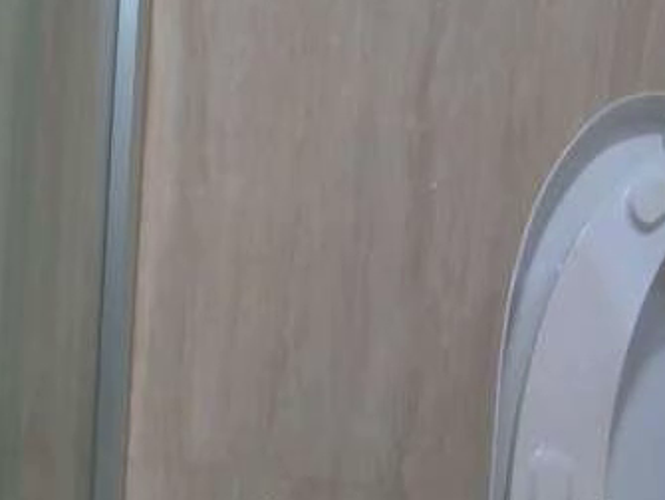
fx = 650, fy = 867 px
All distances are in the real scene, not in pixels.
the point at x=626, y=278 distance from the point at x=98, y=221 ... 610 mm
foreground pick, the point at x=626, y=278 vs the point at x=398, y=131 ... the point at x=626, y=278
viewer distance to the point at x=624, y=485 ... 589 mm
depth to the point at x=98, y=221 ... 824 mm
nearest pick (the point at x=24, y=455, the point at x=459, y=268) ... the point at x=24, y=455
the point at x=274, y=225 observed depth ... 891 mm
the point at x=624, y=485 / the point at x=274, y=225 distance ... 509 mm
